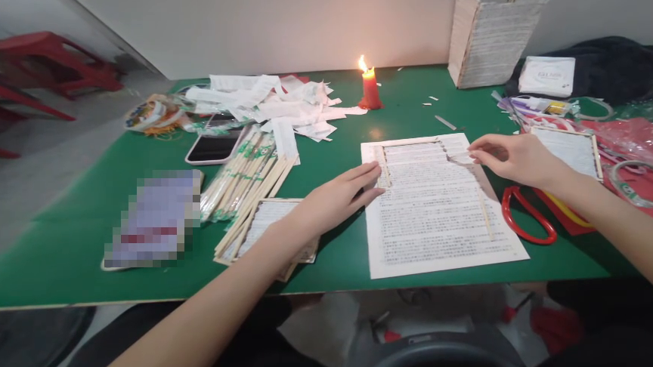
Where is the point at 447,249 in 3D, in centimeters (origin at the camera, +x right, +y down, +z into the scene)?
(14.7, 11.0, 28.8)

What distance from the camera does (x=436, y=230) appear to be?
11.91 inches

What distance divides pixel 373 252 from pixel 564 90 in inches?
20.13

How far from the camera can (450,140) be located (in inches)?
14.43

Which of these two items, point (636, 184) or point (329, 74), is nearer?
point (636, 184)

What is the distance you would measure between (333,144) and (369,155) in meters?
0.081

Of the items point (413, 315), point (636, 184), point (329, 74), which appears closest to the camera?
point (636, 184)

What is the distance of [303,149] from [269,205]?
134 millimetres

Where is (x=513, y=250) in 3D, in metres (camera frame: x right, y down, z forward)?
(0.223, 0.111, 0.262)

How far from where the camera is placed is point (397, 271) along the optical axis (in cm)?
29.7

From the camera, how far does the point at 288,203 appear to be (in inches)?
15.18

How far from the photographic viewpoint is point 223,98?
0.491 meters

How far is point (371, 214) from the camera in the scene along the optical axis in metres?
0.341

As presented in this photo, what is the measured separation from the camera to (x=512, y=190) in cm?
29.3

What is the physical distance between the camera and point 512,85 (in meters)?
0.382

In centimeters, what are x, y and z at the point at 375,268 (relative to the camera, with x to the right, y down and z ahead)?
(6.1, 13.1, 30.4)

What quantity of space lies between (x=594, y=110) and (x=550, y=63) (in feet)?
0.511

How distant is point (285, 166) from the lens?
17.03 inches

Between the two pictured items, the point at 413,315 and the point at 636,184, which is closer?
the point at 636,184

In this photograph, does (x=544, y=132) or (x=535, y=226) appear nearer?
(x=535, y=226)

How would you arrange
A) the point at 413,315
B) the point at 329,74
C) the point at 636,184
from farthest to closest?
the point at 413,315 > the point at 329,74 > the point at 636,184

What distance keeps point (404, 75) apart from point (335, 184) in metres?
0.429

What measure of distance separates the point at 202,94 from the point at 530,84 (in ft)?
2.081
